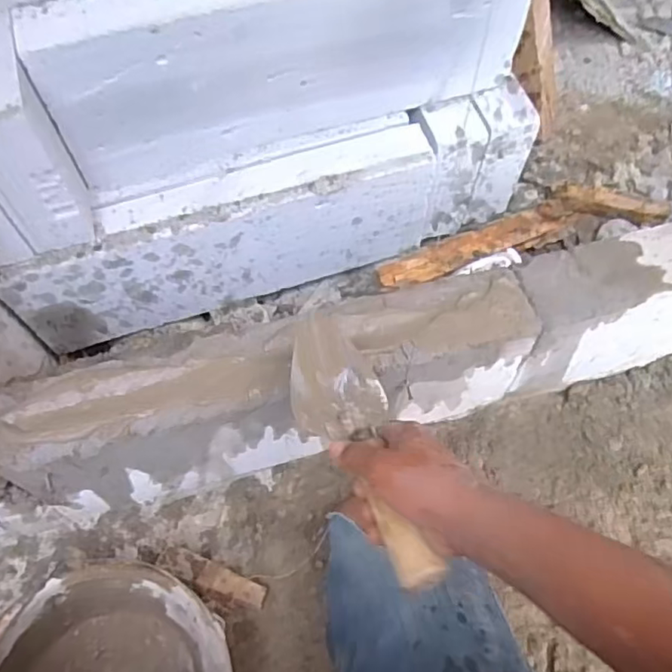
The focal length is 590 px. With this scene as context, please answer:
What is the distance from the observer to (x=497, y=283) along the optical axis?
70.0cm

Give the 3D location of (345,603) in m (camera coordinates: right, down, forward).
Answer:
(0.010, 0.288, 0.615)

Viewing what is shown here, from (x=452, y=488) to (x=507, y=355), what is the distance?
1.203 feet

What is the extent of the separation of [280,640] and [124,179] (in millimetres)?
634

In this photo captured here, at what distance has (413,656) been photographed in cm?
51.6

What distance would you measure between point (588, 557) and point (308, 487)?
501mm

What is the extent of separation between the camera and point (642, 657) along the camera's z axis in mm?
304

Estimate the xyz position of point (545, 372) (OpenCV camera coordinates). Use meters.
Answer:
(0.280, 0.050, 0.791)

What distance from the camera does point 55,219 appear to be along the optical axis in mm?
710

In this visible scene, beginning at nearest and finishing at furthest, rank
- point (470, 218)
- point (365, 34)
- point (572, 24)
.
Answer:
point (365, 34)
point (470, 218)
point (572, 24)

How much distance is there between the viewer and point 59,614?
2.154 feet

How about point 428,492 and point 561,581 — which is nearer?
point 561,581

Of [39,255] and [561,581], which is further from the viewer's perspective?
[39,255]

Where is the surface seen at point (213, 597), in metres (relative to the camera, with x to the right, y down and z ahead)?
(-0.157, 0.336, 0.732)

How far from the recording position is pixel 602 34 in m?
1.311

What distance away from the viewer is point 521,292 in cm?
69.7

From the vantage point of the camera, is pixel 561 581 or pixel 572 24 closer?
pixel 561 581

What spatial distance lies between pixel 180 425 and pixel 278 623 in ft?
1.040

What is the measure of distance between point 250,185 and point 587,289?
44.4 centimetres

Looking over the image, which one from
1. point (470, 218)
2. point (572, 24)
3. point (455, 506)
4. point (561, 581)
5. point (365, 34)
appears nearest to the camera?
point (561, 581)

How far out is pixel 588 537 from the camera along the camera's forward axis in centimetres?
33.9

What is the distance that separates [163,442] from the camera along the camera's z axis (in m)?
0.629

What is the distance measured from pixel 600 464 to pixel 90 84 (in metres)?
0.814
